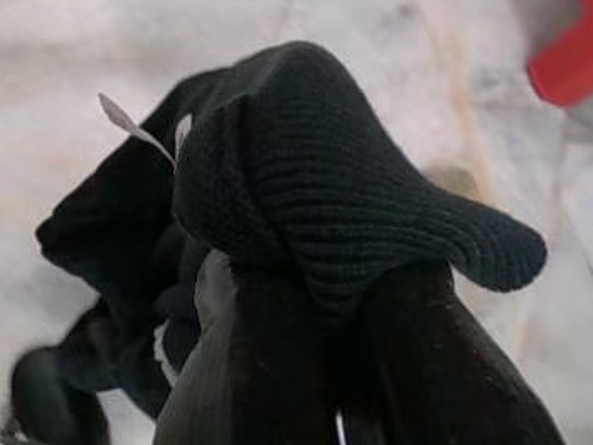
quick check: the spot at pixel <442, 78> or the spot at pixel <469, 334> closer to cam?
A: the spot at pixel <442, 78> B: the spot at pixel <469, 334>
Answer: B
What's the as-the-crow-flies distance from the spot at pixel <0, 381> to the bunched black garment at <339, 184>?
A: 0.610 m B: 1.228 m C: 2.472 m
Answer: A
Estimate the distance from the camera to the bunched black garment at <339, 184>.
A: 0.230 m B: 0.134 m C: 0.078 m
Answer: C
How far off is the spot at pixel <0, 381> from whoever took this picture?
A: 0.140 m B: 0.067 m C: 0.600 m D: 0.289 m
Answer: C
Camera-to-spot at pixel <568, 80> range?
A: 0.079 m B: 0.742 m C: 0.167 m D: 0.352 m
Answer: B
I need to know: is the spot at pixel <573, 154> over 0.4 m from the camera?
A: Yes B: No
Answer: A
